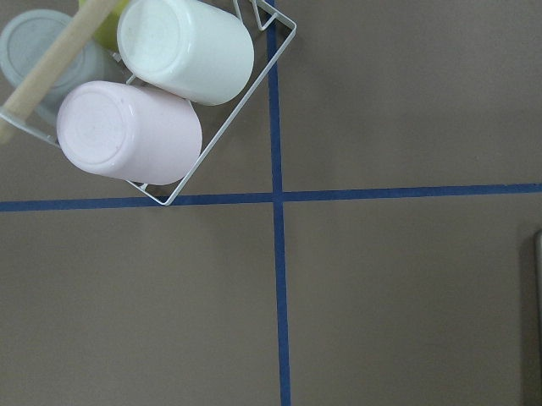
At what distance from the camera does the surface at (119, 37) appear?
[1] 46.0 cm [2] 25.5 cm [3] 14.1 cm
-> 2
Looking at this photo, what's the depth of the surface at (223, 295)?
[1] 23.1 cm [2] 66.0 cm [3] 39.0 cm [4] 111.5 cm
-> 3
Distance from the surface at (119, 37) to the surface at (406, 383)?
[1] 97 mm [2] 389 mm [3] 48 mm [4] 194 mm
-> 2
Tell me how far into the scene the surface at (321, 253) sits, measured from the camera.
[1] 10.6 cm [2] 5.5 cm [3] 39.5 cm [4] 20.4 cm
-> 3
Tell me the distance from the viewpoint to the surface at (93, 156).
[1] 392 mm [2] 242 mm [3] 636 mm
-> 2
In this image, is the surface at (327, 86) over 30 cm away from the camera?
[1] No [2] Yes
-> 2
